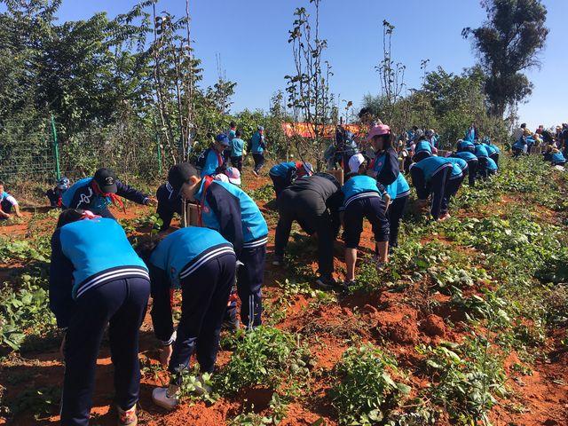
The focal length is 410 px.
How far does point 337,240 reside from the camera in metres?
6.29

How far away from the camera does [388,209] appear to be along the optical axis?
5.75 m

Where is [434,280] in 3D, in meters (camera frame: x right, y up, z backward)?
(1.63, -0.73, -4.43)

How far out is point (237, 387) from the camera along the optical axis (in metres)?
2.83

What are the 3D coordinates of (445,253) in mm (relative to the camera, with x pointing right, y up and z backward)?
(2041, -512, -5195)

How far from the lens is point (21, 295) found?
4.10 meters

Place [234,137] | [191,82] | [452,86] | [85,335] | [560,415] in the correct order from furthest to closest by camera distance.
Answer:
[452,86] > [234,137] > [191,82] > [560,415] > [85,335]

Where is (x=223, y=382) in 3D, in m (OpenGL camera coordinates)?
(-0.42, -1.18, -2.85)

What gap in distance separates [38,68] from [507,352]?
40.2 ft

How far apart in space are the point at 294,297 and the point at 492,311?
197 centimetres

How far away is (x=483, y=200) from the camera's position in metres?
8.81

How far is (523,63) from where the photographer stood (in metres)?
30.9

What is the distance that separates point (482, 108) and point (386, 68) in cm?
1788

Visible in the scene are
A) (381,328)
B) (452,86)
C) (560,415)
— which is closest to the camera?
(560,415)

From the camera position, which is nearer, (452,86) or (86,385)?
(86,385)

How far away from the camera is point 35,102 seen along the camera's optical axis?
1077 centimetres

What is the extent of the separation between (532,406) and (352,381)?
1305 millimetres

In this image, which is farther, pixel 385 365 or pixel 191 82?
pixel 191 82

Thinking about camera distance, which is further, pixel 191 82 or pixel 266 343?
pixel 191 82

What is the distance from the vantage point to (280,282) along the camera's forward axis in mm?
4918

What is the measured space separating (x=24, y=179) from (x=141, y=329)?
7.87 m

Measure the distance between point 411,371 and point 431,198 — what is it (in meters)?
5.35

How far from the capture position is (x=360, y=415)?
2.53 m
